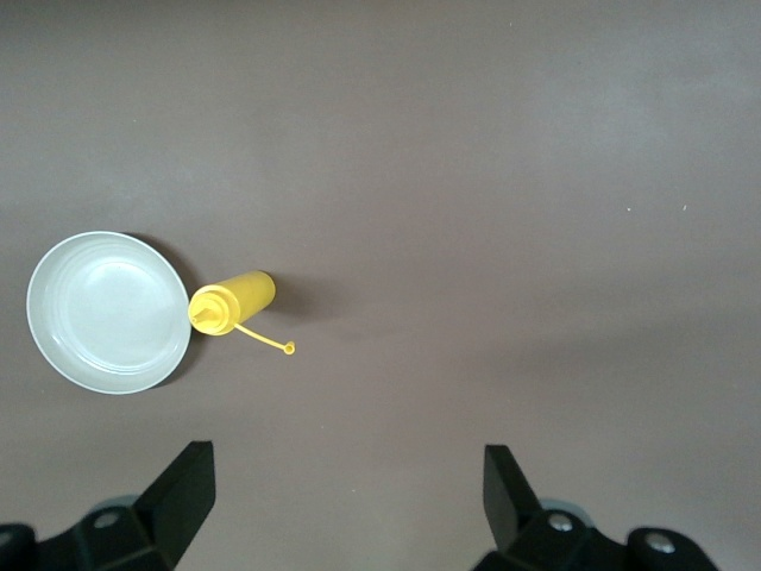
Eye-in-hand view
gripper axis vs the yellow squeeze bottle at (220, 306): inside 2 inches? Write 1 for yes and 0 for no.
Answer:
0
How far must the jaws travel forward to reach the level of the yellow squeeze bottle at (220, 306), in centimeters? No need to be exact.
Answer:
26
